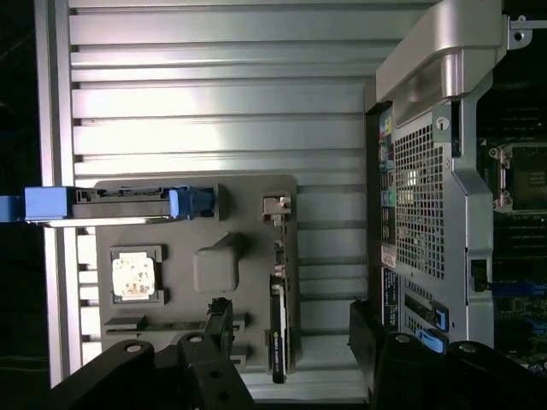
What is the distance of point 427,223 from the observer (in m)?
0.25

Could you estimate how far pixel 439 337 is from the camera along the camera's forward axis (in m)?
0.23

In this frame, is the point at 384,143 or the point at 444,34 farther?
the point at 384,143

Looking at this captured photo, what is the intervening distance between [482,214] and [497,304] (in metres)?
0.21

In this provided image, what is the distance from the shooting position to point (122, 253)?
34.9 centimetres

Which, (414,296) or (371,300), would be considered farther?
(371,300)

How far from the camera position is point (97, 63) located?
365 mm

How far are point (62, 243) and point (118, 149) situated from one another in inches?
4.81

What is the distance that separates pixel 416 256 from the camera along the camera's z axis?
0.892 ft

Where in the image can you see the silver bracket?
(275, 213)

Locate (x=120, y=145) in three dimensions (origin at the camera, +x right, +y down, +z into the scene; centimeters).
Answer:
(-16.7, -7.0, 36.6)

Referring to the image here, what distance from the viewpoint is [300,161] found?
0.37 meters

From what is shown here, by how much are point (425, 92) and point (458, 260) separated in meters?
0.13

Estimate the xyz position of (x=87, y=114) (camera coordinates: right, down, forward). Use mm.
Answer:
(-202, -104, 365)

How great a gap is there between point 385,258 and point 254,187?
155mm

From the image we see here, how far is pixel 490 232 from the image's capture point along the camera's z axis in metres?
0.20

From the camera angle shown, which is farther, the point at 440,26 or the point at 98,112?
the point at 98,112

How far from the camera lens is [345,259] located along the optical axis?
0.37m
